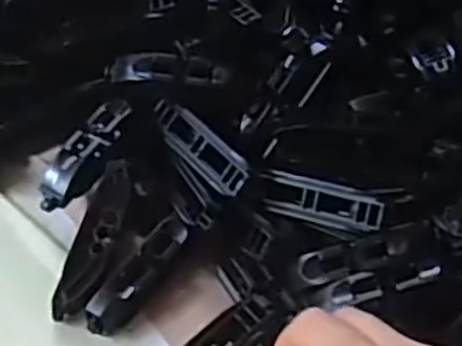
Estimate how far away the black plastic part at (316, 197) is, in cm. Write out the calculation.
Endpoints: (263, 188), (383, 219)
True span ≈ 5.9 cm
Span in pixels = √((383 − 263)² + (219 − 188)²) = 124 px
Focal length ≈ 770 px
Depth = focal length × true span ÷ span in pixels = 770 × 5.9 ÷ 124 = 36.6 cm
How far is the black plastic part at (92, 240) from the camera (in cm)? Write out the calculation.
Endpoints: (128, 165), (65, 321)
True span ≈ 8.0 cm
Span in pixels = √((128 − 65)² + (321 − 165)²) = 168 px
Depth = focal length × true span ÷ span in pixels = 770 × 8.0 ÷ 168 = 36.7 cm
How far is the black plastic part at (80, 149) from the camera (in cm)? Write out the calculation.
Endpoints: (122, 99), (47, 211)
True span ≈ 6.8 cm
Span in pixels = √((122 − 47)² + (211 − 99)²) = 135 px
Depth = focal length × true span ÷ span in pixels = 770 × 6.8 ÷ 135 = 38.8 cm
